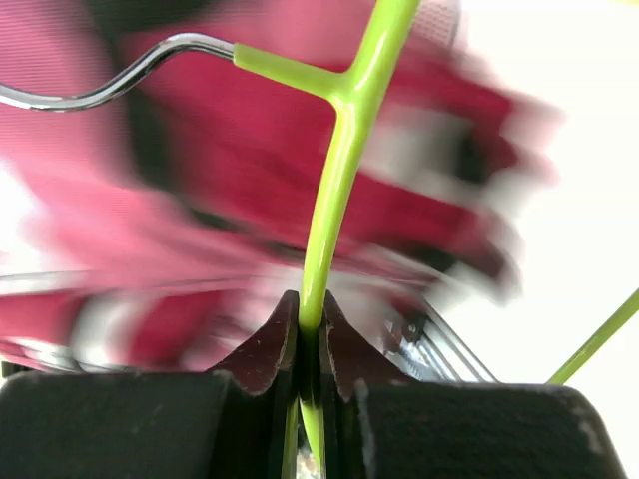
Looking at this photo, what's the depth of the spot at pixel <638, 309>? It's about 32.9cm away.
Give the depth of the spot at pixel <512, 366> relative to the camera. Roughly 46.2cm from the viewpoint.
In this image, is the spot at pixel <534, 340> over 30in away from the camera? nope
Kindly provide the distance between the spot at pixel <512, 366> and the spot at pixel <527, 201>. Best guess: 19.9cm.
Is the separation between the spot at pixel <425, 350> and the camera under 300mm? nope
